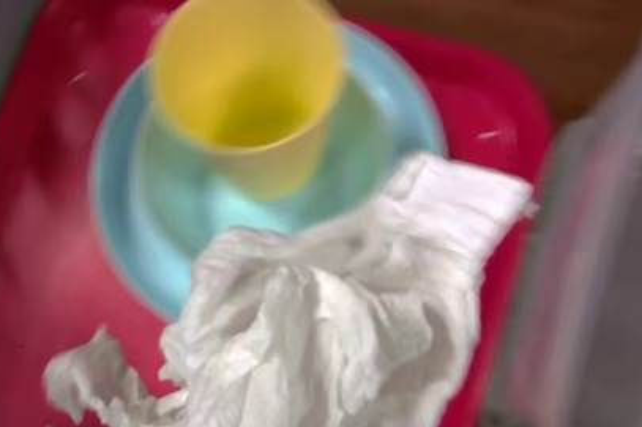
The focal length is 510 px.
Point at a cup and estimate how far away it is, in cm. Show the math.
Location: (248, 54)
Edge pixels: (153, 100), (336, 100)
Size in pixels = 336 - 153 = 183 px
Actual size ~ 7.1 cm
Distance = focal length * actual size / size in pixels = 510 * 7.1 / 183 = 19.8 cm
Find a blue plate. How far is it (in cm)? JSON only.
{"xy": [163, 204], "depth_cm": 27.9}
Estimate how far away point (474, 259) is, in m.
0.142
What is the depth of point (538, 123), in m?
0.272
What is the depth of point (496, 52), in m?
0.293
